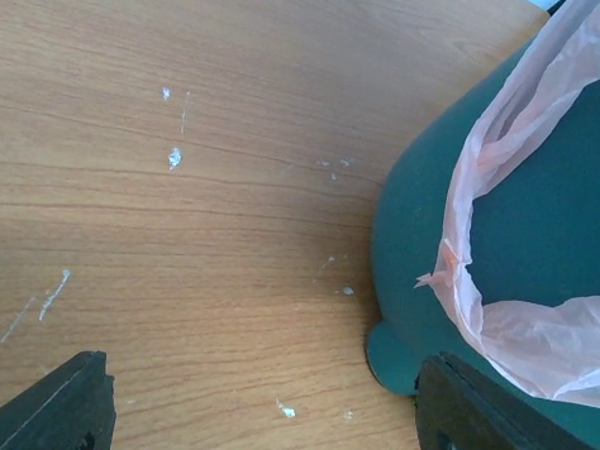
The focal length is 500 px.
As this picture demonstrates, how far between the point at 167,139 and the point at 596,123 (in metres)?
0.170

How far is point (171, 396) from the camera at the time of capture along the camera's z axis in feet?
0.586

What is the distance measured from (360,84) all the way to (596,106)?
0.757 ft

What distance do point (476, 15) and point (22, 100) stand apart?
0.535 metres

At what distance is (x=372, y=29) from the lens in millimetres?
409

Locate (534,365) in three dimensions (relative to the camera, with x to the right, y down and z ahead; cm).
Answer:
(6.8, 4.1, 15.1)

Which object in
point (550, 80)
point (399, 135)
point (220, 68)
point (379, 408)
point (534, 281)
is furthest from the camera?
point (399, 135)

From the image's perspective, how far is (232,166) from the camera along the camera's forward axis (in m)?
0.247

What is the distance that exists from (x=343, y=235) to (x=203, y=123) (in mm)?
96

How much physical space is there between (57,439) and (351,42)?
0.359 m

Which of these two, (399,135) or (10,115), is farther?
(399,135)

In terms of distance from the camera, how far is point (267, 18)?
32.5cm

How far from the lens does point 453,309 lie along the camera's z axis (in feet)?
0.521

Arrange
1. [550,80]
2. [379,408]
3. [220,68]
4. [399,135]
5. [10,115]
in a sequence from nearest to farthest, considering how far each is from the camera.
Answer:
1. [550,80]
2. [10,115]
3. [379,408]
4. [220,68]
5. [399,135]

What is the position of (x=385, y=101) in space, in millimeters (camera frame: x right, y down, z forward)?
(62, -91, 366)

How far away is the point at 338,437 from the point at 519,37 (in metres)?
0.594

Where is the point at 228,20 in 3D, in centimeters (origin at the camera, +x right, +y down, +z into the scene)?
(-4.4, -12.7, 30.0)

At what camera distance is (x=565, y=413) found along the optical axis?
6.38 inches

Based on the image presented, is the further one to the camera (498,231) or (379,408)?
(379,408)

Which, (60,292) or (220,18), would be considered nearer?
(60,292)

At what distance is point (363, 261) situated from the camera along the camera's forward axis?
0.274 metres

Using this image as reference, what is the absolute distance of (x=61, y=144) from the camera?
19.5cm

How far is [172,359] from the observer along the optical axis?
185mm
